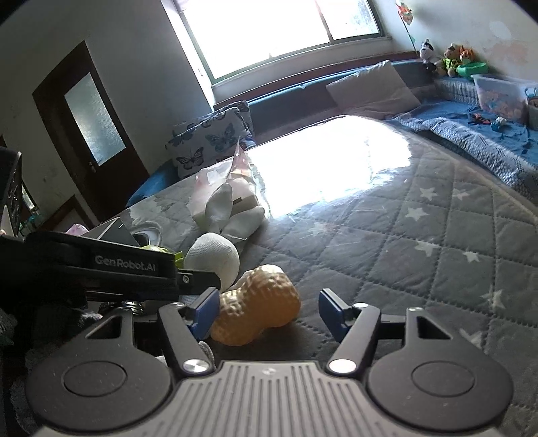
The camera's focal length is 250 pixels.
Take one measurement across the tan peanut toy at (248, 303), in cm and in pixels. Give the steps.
Actual size ≈ 4.0 cm
Opposite edges: (237, 281), (263, 332)
Size in the image = √((263 - 237)² + (332 - 281)²) = 57 px
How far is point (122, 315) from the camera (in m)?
0.076
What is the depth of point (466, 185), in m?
0.205
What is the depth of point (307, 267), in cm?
21.0
